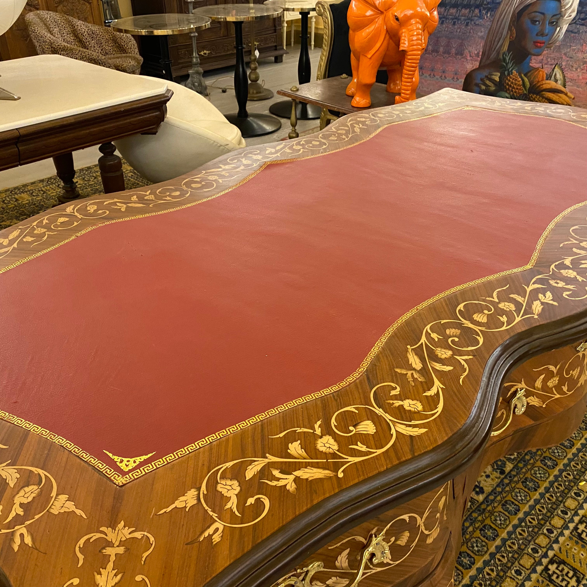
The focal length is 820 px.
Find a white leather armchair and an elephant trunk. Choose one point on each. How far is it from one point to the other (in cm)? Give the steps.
White leather armchair: pixel (181, 138), depth ≈ 379.9 cm
Elephant trunk: pixel (411, 55), depth ≈ 401.0 cm
Gap in the image plane ≈ 118.9 cm
Depth gap = 401.0 − 379.9 = 21.1 cm
Distance = √(gap in the image plane² + depth gap²) = √(118.9² + 21.1²) = 120.8 cm
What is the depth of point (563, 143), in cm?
319.2
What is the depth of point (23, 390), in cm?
236.2
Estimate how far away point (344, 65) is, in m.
4.801
